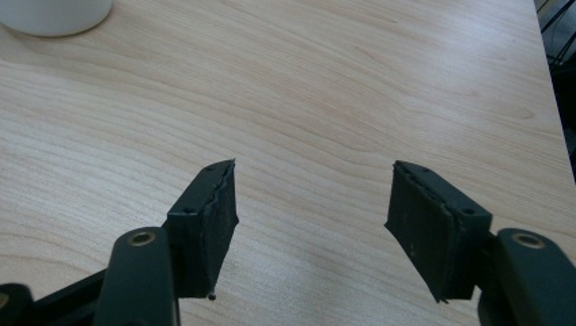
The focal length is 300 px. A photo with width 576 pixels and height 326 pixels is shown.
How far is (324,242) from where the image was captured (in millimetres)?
141

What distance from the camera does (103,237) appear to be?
5.08 inches

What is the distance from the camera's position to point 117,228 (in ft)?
0.432

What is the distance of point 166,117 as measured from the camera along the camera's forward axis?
169 mm

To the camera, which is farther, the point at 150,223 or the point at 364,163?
the point at 364,163

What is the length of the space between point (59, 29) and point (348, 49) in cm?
19.6

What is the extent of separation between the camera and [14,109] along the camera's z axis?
15.8 centimetres

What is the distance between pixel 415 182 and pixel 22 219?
16.0 centimetres

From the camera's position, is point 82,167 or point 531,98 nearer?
point 82,167

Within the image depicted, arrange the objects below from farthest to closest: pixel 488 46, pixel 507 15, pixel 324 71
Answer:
1. pixel 507 15
2. pixel 488 46
3. pixel 324 71

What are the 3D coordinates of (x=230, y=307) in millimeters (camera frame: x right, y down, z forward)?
(-24, 60, 121)

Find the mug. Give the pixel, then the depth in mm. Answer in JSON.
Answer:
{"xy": [55, 15], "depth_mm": 180}

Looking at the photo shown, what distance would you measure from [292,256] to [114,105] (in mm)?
131

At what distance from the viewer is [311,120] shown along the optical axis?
18.3 centimetres

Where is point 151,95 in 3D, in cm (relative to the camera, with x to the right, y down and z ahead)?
(-8.1, -4.0, 17.6)

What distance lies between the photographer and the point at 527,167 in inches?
7.29

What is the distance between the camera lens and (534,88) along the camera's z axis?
23.1 centimetres

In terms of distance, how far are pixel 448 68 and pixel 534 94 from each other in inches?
2.69
